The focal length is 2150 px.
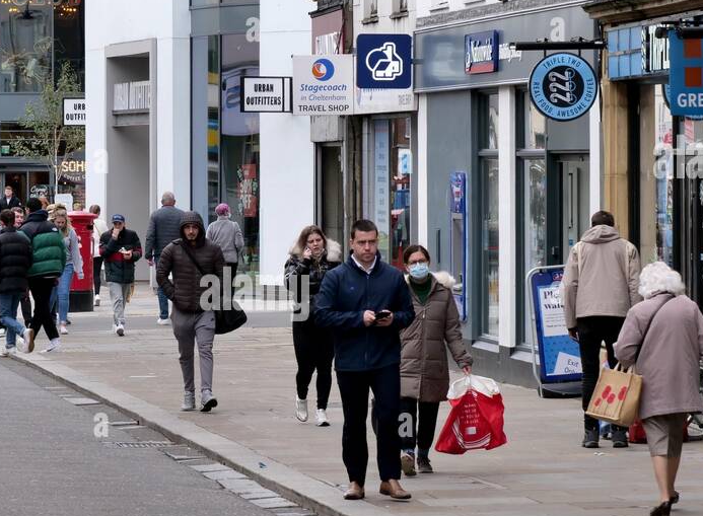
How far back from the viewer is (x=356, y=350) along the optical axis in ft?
45.5

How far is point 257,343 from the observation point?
2875 cm

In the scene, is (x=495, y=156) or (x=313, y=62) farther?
(x=313, y=62)

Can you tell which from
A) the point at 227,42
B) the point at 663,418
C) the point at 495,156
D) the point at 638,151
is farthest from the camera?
the point at 227,42

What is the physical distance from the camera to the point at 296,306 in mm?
19042

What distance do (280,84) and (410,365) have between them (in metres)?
18.8

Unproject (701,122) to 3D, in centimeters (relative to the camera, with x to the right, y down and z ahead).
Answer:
(299, -116, 1857)

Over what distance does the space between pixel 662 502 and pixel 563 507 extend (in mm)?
730

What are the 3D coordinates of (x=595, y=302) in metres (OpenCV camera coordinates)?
(1.97, 0.36, 17.42)

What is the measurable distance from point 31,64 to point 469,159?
1773 inches

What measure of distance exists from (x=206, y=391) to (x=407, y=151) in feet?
28.2

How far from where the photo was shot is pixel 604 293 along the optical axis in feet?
57.0

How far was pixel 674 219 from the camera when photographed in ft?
63.1

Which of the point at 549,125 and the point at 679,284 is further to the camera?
the point at 549,125

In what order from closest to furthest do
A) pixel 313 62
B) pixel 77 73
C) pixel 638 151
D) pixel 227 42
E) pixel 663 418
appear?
pixel 663 418
pixel 638 151
pixel 313 62
pixel 227 42
pixel 77 73

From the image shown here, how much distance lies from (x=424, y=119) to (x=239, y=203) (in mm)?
13721

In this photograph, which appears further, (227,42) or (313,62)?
(227,42)

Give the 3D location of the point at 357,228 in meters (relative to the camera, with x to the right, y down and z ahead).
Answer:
(0.04, -0.19, 14.07)

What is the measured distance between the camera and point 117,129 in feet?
153

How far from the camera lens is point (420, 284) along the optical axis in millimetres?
15456

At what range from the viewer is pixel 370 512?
1333 cm

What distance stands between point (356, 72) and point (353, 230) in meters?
13.0

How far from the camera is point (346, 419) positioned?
45.7 feet
